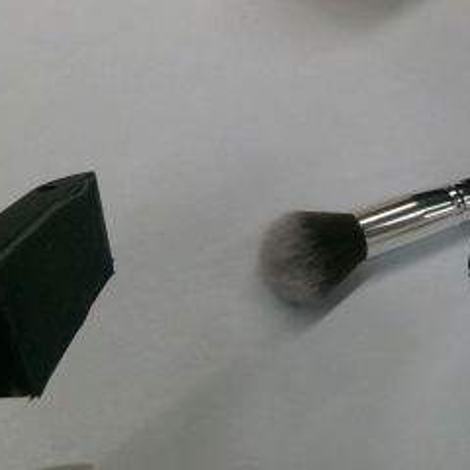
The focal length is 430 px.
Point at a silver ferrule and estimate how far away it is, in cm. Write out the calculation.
Pixel: (402, 220)
Opposite edges: (412, 197), (425, 236)
Apparent span = sqrt((425 - 412)^2 + (236 - 197)^2) = 41 px
Real span ≈ 1.6 cm
Depth = focal length * real span / apparent span = 430 * 1.6 / 41 = 16.8 cm
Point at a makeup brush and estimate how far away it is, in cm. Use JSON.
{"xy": [320, 243], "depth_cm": 14.8}
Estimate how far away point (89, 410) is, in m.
0.143
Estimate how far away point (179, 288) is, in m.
0.167
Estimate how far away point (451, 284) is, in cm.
16.5
